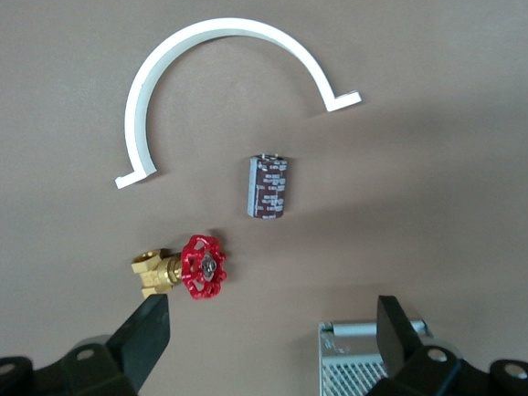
If y counts upward from the bottom of the image, does max(y of the red valve handle, y of the capacitor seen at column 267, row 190) equal the y of the red valve handle? -> No
Tearing strips off a print of this image starting at its bottom, which of the red valve handle or the capacitor is torn away first? -> The red valve handle
